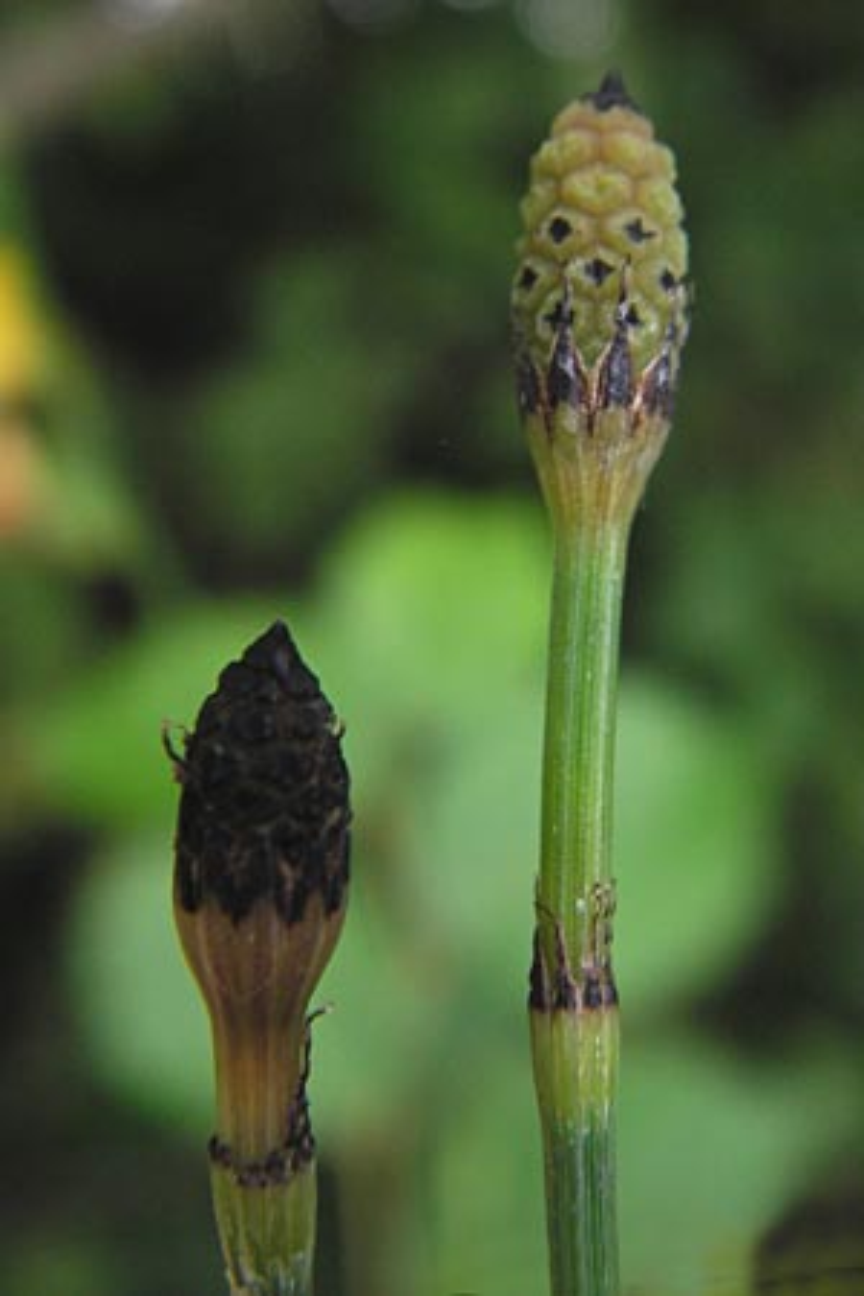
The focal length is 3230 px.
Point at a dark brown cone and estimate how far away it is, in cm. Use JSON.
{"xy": [263, 790], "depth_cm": 10.5}
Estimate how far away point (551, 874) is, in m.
0.107
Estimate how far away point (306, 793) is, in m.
0.105
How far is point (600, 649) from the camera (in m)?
0.112
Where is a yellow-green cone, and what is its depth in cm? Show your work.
Position in the image: (600, 303)
Edge pixels: (588, 511), (606, 79)
Apparent size = √((606 - 588)² + (511 - 79)²) = 432 px
Physical size ≈ 1.6 cm
Distance from the camera = focal length · physical size / apparent size = 3230 · 1.6 / 432 = 12.0 cm
